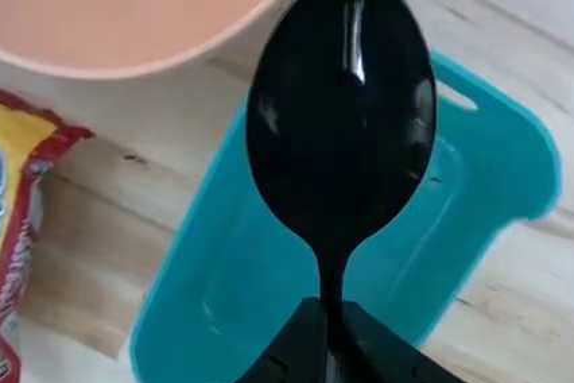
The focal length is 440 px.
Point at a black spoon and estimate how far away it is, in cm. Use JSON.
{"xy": [340, 115], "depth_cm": 9.2}
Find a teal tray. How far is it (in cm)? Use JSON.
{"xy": [239, 274], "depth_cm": 21.1}
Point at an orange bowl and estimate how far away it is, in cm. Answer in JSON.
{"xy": [89, 39], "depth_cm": 13.8}
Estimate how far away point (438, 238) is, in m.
0.189
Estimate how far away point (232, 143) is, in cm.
15.0
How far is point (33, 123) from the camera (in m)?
0.164
